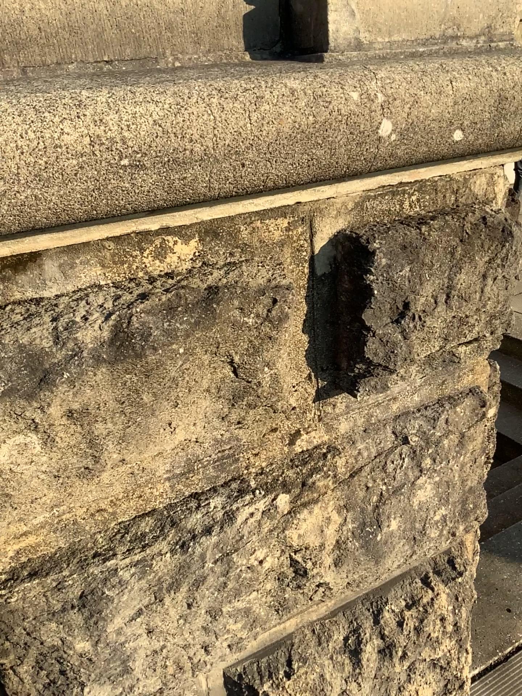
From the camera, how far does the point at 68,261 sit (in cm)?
80

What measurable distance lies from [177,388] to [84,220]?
264 millimetres

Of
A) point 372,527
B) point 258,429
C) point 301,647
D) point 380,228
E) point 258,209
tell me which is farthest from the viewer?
point 301,647

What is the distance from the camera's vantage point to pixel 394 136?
0.82m

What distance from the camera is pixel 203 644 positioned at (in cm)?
107

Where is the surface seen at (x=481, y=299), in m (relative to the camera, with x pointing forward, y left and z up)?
(1.10, -0.42, 0.08)

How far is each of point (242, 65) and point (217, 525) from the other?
75 cm

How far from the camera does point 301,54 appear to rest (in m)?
0.96

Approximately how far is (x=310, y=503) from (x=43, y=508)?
485 mm

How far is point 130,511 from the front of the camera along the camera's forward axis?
995 mm

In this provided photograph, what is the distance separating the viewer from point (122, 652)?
0.97 metres

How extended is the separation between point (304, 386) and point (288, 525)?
10.1 inches

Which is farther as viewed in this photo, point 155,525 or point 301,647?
point 301,647

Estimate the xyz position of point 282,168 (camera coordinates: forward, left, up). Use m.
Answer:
(0.77, -0.03, 0.23)

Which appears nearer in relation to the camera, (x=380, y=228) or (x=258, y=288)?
(x=258, y=288)

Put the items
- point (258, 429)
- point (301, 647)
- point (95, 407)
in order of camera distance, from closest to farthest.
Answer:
point (95, 407) < point (258, 429) < point (301, 647)

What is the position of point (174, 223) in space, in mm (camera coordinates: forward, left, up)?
(851, 127, 173)

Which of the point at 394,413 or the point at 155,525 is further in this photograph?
the point at 394,413

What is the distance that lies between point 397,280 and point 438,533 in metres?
0.66

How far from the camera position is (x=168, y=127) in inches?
26.5

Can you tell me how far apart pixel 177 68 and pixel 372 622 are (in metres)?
1.24

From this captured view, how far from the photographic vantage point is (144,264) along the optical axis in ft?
2.80

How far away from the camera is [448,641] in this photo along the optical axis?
1428mm
